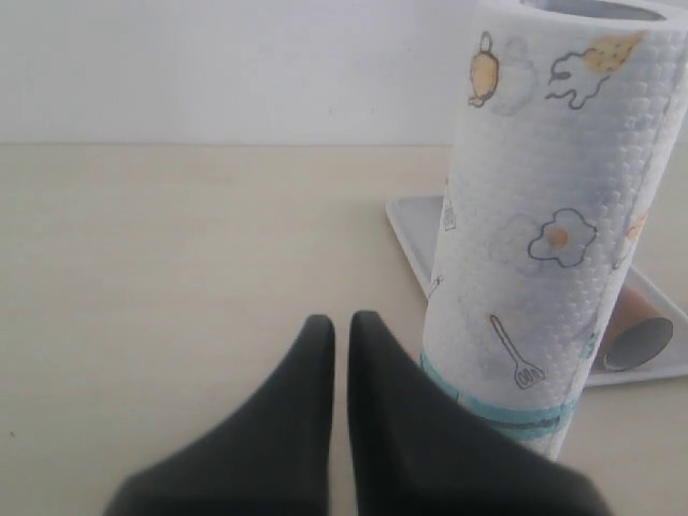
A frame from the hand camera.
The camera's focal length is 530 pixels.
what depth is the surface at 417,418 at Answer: 0.074 m
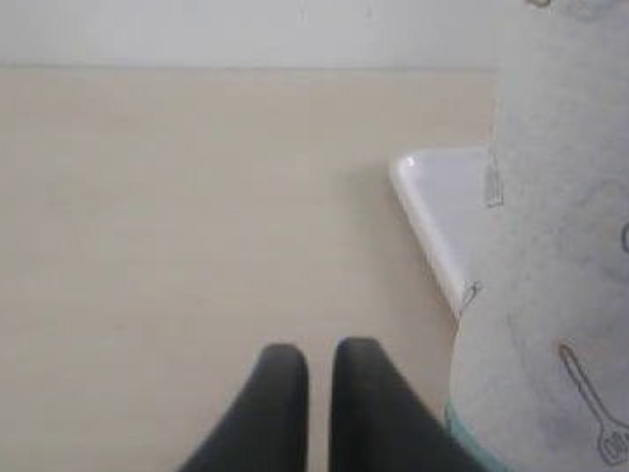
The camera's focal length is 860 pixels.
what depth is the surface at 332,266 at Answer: 0.454 m
